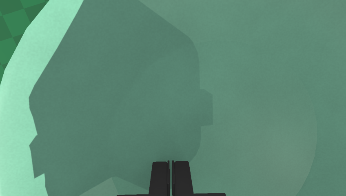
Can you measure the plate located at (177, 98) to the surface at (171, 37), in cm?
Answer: 2.7cm
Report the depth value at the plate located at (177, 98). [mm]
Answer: Its depth is about 112mm.
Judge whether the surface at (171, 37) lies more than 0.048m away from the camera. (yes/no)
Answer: Yes
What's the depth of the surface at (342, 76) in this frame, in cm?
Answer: 11.3cm or so.
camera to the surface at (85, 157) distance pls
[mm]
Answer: About 108mm.
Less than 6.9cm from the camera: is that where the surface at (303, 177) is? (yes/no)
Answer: No
